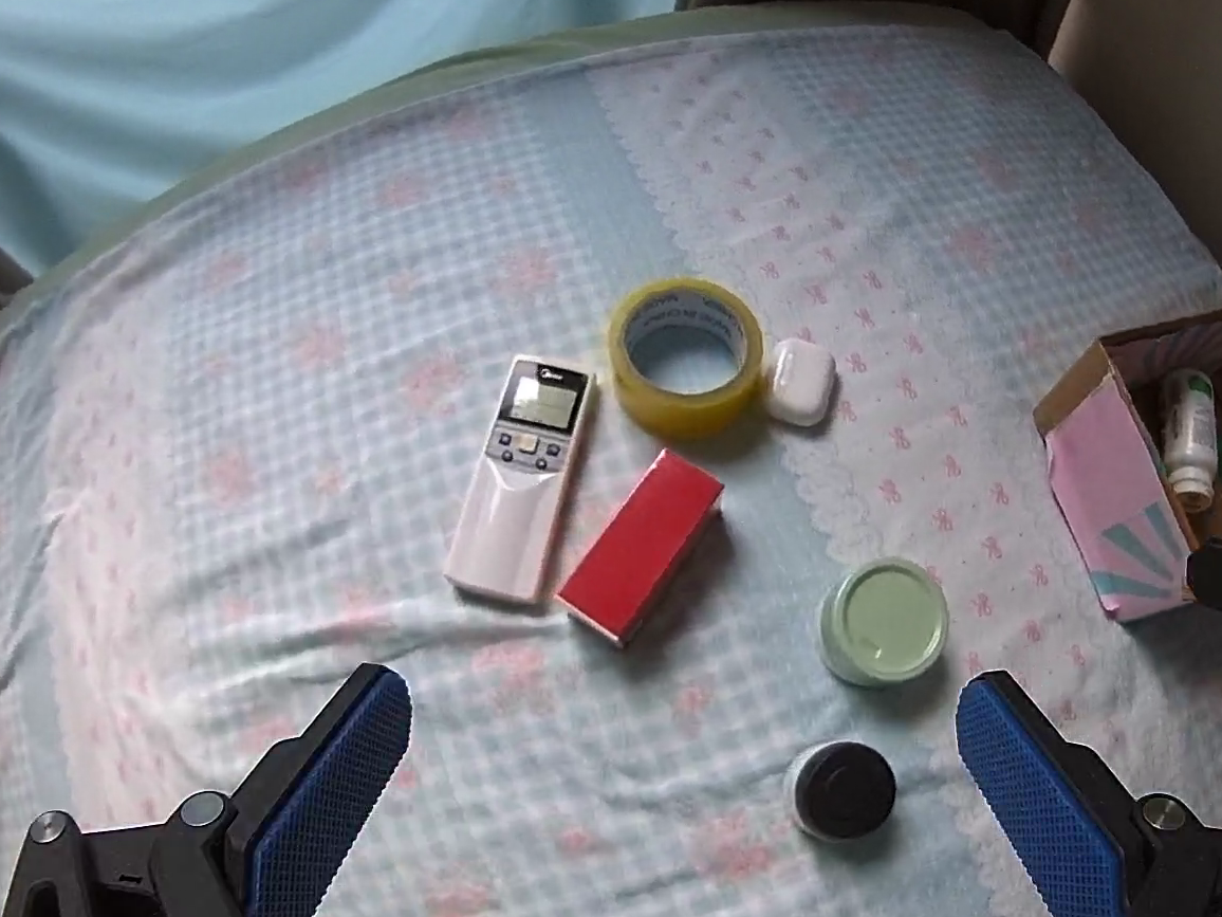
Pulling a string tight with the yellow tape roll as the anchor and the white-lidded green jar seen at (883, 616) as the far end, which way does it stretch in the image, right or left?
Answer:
right
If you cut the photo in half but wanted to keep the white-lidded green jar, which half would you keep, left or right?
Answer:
right
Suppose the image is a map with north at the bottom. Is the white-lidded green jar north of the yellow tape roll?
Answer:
yes
